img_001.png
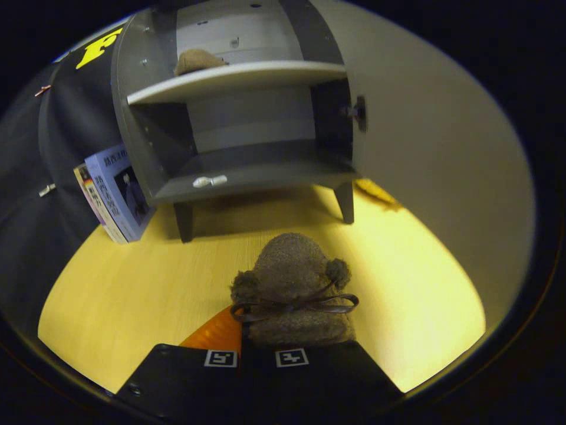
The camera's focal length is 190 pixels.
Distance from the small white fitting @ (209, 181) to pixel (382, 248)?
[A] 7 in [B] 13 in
[B] 13 in
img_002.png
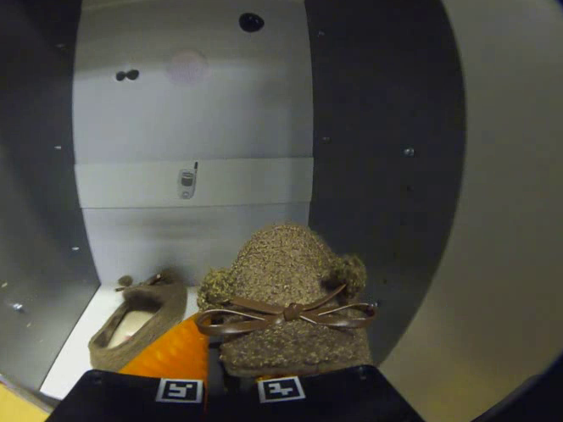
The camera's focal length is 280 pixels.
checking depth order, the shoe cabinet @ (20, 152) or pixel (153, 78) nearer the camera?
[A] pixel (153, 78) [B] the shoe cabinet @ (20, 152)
[B] the shoe cabinet @ (20, 152)
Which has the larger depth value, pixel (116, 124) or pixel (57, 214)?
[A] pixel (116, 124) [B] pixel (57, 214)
[A] pixel (116, 124)
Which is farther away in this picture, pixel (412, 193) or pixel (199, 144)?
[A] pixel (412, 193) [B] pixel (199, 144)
[B] pixel (199, 144)
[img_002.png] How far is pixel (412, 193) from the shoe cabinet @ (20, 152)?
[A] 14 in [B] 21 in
[A] 14 in
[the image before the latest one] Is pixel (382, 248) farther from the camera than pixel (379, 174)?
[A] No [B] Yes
[B] Yes
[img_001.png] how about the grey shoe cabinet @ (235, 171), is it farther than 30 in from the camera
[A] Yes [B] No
[B] No
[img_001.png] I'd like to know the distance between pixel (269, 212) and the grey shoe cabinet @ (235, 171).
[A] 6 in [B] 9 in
[A] 6 in
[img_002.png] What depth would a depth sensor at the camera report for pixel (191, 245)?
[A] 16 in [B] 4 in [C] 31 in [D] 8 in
[A] 16 in
